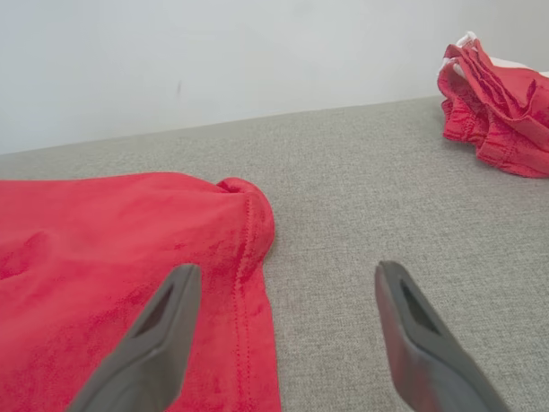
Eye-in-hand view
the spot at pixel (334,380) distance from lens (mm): 182
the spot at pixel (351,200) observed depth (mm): 281
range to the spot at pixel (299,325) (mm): 206
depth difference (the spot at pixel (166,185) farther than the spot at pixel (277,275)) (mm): 40
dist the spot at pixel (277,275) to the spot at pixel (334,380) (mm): 67
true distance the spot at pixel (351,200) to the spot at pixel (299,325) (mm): 103
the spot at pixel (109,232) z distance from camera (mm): 236
